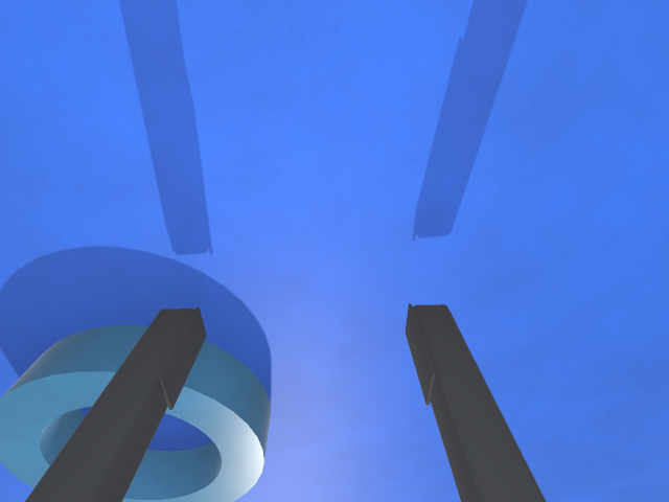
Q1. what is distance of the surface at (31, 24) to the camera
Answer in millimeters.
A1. 86 millimeters

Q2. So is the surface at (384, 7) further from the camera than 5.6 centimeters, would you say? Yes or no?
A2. yes

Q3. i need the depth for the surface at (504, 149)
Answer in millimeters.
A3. 108 millimeters

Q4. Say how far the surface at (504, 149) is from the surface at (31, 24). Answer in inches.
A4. 5.5 inches

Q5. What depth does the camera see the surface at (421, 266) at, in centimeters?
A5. 13.0 centimeters

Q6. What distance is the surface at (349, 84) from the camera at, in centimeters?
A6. 9.7 centimeters

